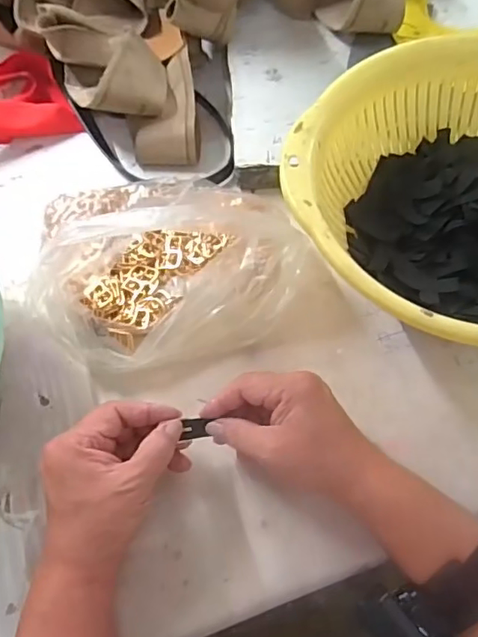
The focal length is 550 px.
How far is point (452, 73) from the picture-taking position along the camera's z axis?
0.472 metres

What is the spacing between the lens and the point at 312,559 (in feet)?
1.221

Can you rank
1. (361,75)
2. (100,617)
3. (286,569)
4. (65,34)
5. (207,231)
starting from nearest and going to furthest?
1. (100,617)
2. (286,569)
3. (361,75)
4. (207,231)
5. (65,34)

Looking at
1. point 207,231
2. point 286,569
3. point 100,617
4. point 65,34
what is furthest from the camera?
point 65,34

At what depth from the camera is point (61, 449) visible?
1.156ft

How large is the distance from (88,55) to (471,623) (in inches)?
22.92

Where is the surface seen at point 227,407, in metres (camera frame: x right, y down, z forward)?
(-0.007, 0.064, 0.380)

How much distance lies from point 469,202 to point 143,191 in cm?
28.7

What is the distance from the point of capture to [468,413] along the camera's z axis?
415 millimetres

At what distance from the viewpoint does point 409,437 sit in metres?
0.414

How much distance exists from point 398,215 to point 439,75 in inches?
4.84

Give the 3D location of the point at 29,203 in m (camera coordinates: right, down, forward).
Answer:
(-0.198, -0.106, 0.569)

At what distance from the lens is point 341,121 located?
0.456 m

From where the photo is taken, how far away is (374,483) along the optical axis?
337 mm

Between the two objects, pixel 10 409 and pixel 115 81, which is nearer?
pixel 10 409

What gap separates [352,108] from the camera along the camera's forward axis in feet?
1.507

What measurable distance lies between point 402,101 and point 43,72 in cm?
37.0

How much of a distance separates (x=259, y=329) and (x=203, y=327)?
0.046 metres

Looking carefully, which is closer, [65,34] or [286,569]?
[286,569]

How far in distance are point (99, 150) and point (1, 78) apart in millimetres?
129

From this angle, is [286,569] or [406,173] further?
[406,173]

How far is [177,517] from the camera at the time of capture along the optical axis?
15.62 inches

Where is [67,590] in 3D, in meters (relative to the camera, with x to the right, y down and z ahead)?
(-0.103, 0.166, 0.328)
